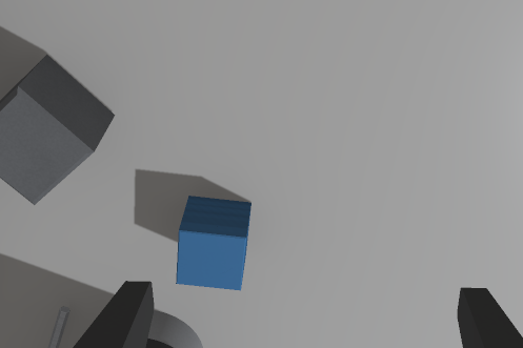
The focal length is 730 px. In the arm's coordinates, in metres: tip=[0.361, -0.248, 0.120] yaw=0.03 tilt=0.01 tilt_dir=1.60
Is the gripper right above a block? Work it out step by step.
Block: pixel (213, 243)
Going straight down, the gripper lands at: (309, 107)
Offset right in the picture ≈ -0.030 m
Offset up in the picture ≈ -0.039 m
Picture right, in the arm's axes = (cos(yaw), sin(yaw)) = (cos(0.03), sin(0.03)) = (1.000, 0.030)
Picture up, in the arm's axes = (-sin(yaw), cos(yaw)) = (-0.030, 1.000)
Move = offset right × picture right + offset up × picture up = -0.030 × (1.000, 0.030) + (-0.039) × (-0.030, 1.000) = (-0.029, -0.040) m
Goal = tip + move = (0.361, -0.248) + (-0.029, -0.040) = (0.332, -0.288) m
Distance to move = √((-0.029)² + (-0.040)²) = 0.049 m
Lined up (within 0.02 m)? 0.049 ≥ 0.02, so no
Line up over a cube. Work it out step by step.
Cube: pixel (39, 130)
Going straight down, the gripper lands at: (309, 107)
Offset right in the picture ≈ -0.077 m
Offset up in the picture ≈ 0.003 m
Picture right, in the arm's axes = (cos(yaw), sin(yaw)) = (cos(0.03), sin(0.03)) = (1.000, 0.030)
Picture up, in the arm's axes = (-sin(yaw), cos(yaw)) = (-0.030, 1.000)
Move = offset right × picture right + offset up × picture up = -0.077 × (1.000, 0.030) + 0.003 × (-0.030, 1.000) = (-0.077, 0.001) m
Goal = tip + move = (0.361, -0.248) + (-0.077, 0.001) = (0.284, -0.247) m
Distance to move = √((-0.077)² + 0.001²) = 0.077 m
Lined up already (within 0.02 m)? 0.077 ≥ 0.02, so no
